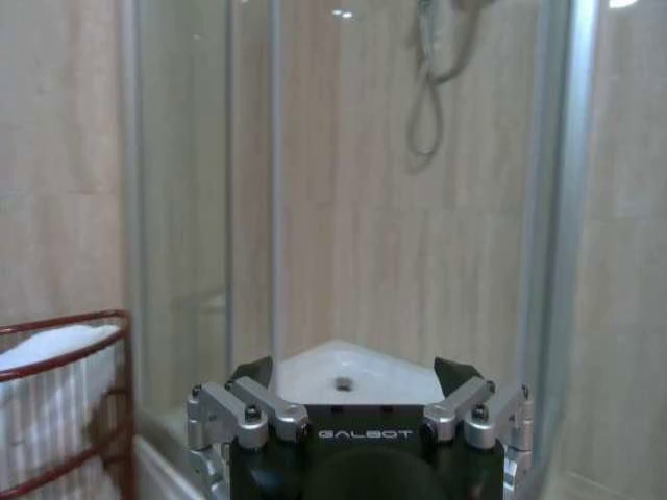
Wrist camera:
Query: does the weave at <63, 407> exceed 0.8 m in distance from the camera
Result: Nope.
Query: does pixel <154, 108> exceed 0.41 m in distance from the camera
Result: Yep.
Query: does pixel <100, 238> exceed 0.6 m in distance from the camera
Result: Yep.
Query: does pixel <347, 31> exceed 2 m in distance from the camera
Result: Nope.
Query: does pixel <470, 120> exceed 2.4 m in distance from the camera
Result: Nope.
